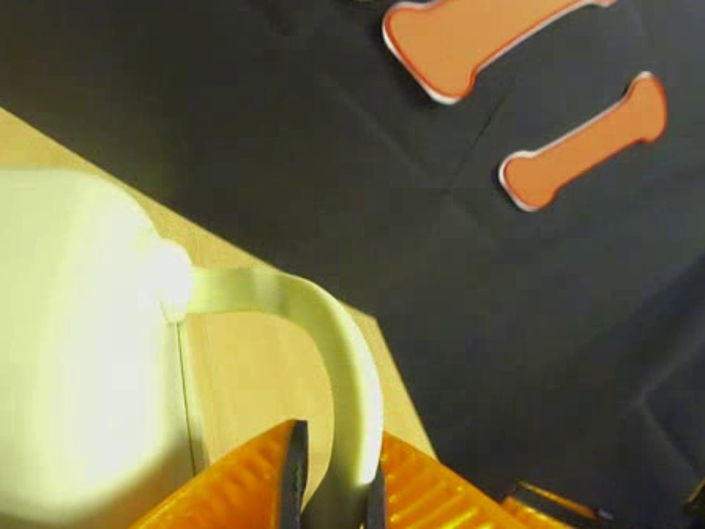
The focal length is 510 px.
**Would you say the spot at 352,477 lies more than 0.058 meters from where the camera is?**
yes

